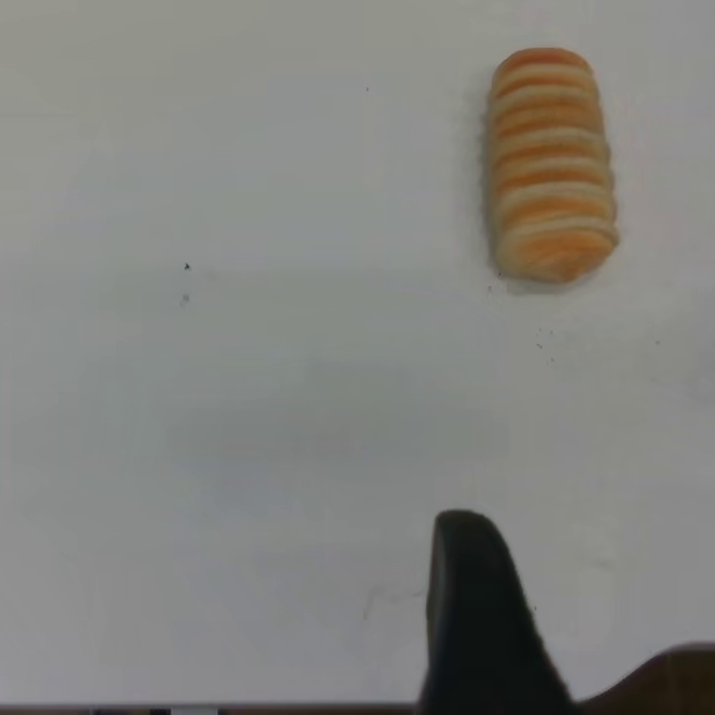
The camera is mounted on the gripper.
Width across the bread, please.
6.0 centimeters.
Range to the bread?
47.4 centimeters.
